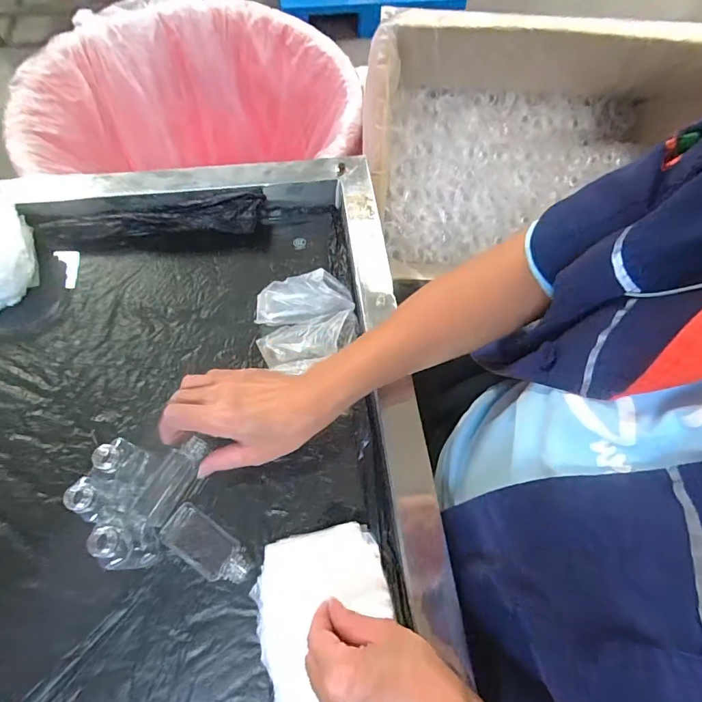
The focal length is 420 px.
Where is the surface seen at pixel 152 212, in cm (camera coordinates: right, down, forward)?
(-22.6, -15.8, 48.3)

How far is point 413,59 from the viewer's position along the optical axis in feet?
1.974

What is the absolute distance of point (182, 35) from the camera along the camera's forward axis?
808 mm

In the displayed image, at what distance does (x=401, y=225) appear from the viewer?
752 mm

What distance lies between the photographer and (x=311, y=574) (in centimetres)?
35.3

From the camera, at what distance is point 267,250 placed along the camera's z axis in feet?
1.653

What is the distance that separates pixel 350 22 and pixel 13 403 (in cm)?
201.5

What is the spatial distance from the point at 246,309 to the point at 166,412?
176 millimetres

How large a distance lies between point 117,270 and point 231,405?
28.3 centimetres

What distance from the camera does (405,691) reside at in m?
0.257

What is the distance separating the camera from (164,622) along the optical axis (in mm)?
347

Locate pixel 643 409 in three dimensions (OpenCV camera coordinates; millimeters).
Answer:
(145, 29, 210)

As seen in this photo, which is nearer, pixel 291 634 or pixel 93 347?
pixel 291 634

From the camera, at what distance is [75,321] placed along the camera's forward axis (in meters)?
0.457

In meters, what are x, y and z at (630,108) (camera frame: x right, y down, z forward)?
(0.502, -0.435, 0.761)

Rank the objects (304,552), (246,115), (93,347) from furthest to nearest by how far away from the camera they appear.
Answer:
(246,115) > (93,347) > (304,552)

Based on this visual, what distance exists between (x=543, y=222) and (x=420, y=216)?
0.455 metres

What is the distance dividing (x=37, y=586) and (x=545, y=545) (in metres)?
0.393

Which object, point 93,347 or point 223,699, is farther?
point 93,347

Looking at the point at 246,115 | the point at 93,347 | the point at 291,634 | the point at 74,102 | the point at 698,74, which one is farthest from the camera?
the point at 246,115

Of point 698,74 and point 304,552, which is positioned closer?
point 304,552

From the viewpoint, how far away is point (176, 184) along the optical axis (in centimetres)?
48.3

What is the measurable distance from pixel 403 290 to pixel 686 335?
48.0cm
